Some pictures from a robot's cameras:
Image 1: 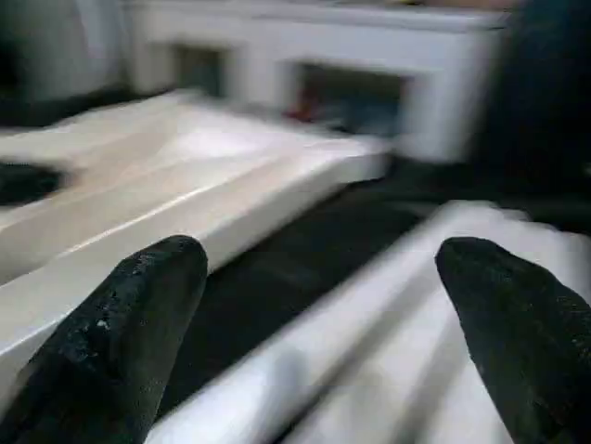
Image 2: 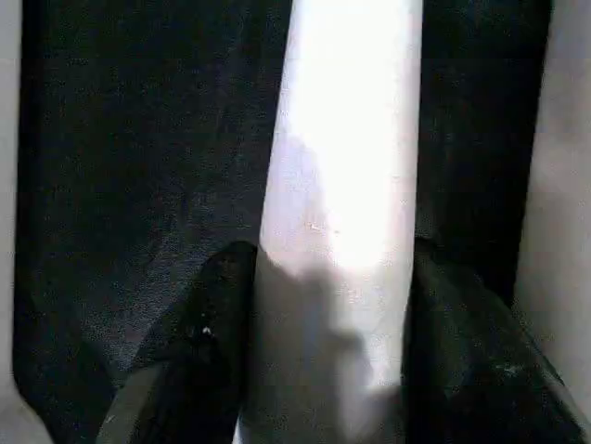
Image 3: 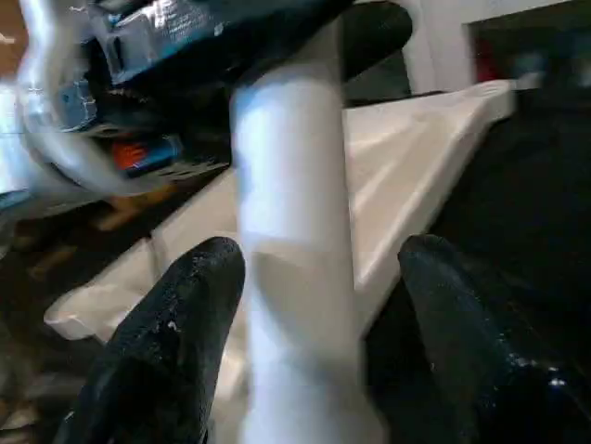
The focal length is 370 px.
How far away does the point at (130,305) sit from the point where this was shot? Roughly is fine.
Approx. 43 centimetres
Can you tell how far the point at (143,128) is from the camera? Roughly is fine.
Approx. 13 centimetres
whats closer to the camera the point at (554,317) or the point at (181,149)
The point at (181,149)
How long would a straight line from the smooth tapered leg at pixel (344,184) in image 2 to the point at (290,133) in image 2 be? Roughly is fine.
Approx. 2 centimetres
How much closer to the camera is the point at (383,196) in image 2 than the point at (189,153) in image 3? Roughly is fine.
5 centimetres
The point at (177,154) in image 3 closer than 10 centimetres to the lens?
Nope
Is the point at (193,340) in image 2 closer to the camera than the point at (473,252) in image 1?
Yep
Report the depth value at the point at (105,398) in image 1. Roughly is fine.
Approx. 6 centimetres
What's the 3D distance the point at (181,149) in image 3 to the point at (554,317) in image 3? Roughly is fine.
Approx. 25 centimetres
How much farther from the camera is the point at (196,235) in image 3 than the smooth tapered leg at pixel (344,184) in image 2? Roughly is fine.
42 centimetres
